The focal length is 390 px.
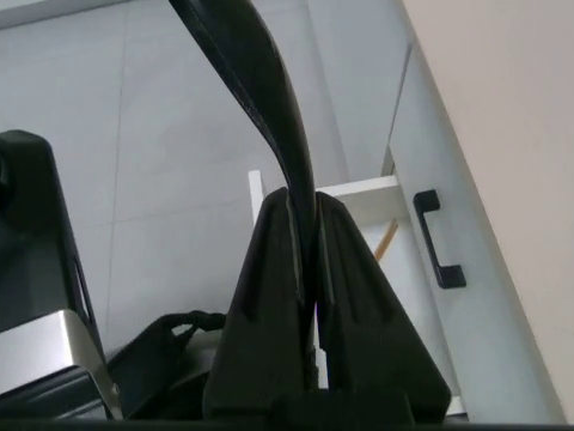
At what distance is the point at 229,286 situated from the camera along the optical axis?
1.024 metres

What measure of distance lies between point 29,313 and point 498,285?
1.178ft

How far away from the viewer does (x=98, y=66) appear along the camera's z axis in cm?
139.9

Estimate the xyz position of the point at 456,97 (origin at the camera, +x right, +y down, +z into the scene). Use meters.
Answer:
(0.134, -0.094, 0.309)

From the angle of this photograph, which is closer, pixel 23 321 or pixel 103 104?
pixel 23 321

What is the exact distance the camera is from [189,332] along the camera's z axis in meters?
0.779

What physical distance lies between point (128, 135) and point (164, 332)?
752 millimetres

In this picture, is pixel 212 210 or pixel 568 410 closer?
pixel 568 410

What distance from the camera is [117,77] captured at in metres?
1.364

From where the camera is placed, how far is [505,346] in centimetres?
27.2

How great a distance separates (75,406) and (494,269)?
339 mm

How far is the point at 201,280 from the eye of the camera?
1.045 meters

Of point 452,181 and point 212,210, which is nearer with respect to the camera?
point 452,181

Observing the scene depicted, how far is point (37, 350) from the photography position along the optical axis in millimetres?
296

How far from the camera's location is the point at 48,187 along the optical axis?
0.357m

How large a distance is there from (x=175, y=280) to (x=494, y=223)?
934 millimetres

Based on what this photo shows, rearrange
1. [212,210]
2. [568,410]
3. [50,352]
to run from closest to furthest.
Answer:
1. [568,410]
2. [50,352]
3. [212,210]

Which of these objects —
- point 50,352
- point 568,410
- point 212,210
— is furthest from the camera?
point 212,210

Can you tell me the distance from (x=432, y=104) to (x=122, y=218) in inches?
41.13

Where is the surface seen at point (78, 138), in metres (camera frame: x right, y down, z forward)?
(-0.716, -0.265, 1.295)

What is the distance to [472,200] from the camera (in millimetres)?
283

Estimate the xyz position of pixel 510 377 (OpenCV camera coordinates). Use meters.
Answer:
(0.155, 0.113, 0.272)

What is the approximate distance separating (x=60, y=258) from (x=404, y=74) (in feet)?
1.214
